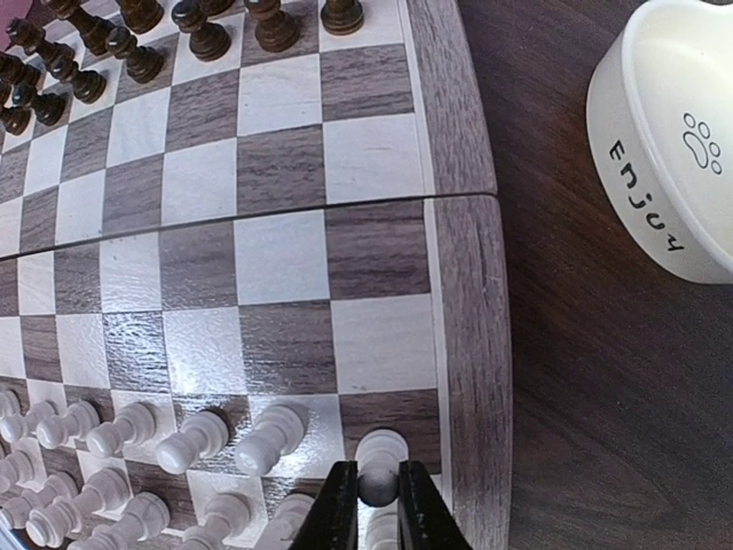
Point x=207, y=368 appears at a camera distance of 0.120 metres.
The direct distance between point x=523, y=83 and point x=633, y=276 works out to 0.093 metres.
In the comparison between point x=523, y=83 and point x=166, y=414, the closer to the camera is point x=166, y=414.
Point x=196, y=238 sits 0.123 metres from the camera.
In this image, the depth of point x=633, y=276 is roughly 0.136 metres.
